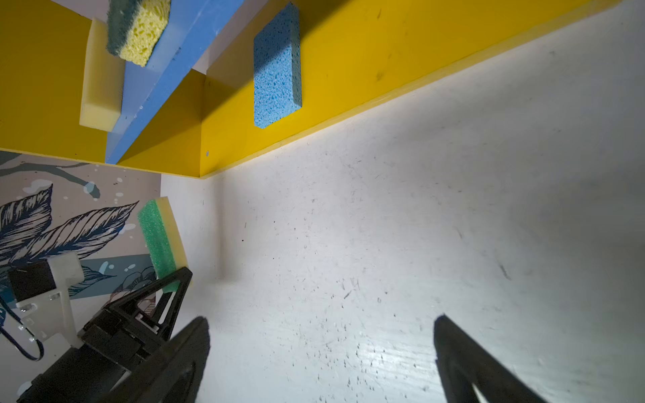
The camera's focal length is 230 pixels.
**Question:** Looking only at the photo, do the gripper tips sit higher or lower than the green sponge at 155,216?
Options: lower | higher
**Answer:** lower

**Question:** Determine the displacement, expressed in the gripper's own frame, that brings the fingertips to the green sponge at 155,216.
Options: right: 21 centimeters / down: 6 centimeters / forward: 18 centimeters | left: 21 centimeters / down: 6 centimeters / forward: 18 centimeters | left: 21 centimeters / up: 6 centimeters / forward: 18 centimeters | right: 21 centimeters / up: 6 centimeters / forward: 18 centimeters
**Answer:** left: 21 centimeters / down: 6 centimeters / forward: 18 centimeters

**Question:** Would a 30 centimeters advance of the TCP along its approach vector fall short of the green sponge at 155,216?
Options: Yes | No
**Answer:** No

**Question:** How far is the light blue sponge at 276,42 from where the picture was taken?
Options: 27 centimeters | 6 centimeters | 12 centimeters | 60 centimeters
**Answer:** 27 centimeters

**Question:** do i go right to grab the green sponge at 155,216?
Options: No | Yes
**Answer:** No

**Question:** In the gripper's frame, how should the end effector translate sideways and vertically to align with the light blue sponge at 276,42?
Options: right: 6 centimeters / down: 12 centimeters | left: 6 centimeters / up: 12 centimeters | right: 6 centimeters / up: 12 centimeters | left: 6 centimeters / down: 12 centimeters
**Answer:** left: 6 centimeters / up: 12 centimeters

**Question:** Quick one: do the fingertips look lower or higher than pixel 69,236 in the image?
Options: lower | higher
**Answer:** lower

